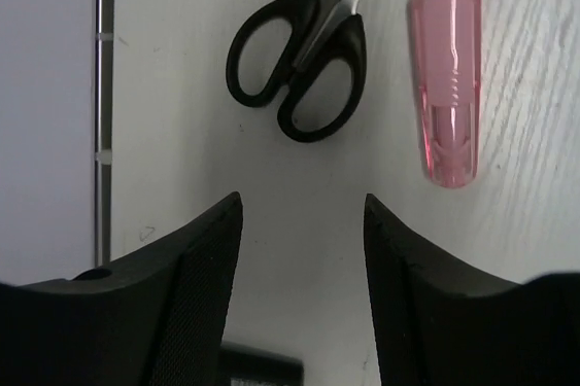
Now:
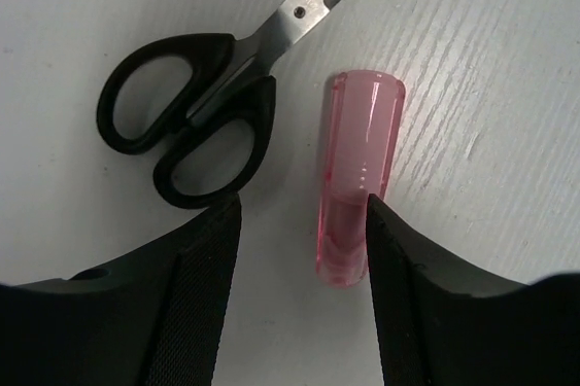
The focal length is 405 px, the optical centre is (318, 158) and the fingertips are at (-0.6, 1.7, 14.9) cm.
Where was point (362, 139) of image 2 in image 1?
[448, 49]
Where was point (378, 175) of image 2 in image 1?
[470, 79]
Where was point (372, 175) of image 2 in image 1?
[465, 80]
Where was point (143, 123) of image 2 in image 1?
[262, 79]
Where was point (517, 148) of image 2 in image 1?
out of view
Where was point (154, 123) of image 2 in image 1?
[269, 78]
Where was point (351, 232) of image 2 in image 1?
[455, 133]
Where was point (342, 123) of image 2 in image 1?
[427, 38]
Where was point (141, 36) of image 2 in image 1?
[246, 11]
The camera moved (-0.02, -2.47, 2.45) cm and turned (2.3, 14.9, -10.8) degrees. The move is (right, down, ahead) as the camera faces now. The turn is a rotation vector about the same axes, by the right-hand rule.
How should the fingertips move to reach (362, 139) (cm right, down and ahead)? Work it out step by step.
Match in image 1: (448, 49)
Lens distortion: small
With the camera's turn undone = (448, 49) rotated by (-2.3, -14.9, 10.8) degrees = (354, 86)
Shift in y = 86 − 139 = -53 px
Pixels from centre = 86 − 158 = -72 px
Depth = (focal length × move down − pixels from centre × move ahead) / shift = (405 × (-2.47) − (-72) × 2.45) / (-53) = (-1000.35 − (-176.4)) / (-53) = -823.95 / (-53) = 15.5 cm
Right of the camera = (x − centre x) × depth / focal length = (362 − 318) × 15.5 / 405 = 1.7 cm
Down from the camera = (y − centre y) × depth / focal length = (139 − 158) × 15.5 / 405 = -0.7 cm
From the fingertips = (right, down, depth) − fingertips = (1.7, -0.7, 15.5) − (-0.6, 1.7, 14.9) = (2.3, -2.4, 0.6) cm
If I closed now, would that point be between the fingertips? no
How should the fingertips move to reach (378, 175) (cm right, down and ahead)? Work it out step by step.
Match in image 1: (470, 79)
Lens distortion: small
With the camera's turn undone = (470, 79) rotated by (-2.3, -14.9, 10.8) degrees = (368, 118)
Shift in y = 118 − 175 = -57 px
Pixels from centre = 118 − 158 = -40 px
Depth = (focal length × move down − pixels from centre × move ahead) / shift = (405 × (-2.47) − (-40) × 2.45) / (-57) = (-1000.35 − (-98)) / (-57) = -902.35 / (-57) = 15.8 cm
Right of the camera = (x − centre x) × depth / focal length = (378 − 318) × 15.8 / 405 = 2.3 cm
Down from the camera = (y − centre y) × depth / focal length = (175 − 158) × 15.8 / 405 = 0.7 cm
From the fingertips = (right, down, depth) − fingertips = (2.3, 0.7, 15.8) − (-0.6, 1.7, 14.9) = (2.9, -1.0, 0.9) cm
If I closed now, would that point be between the fingertips? maybe
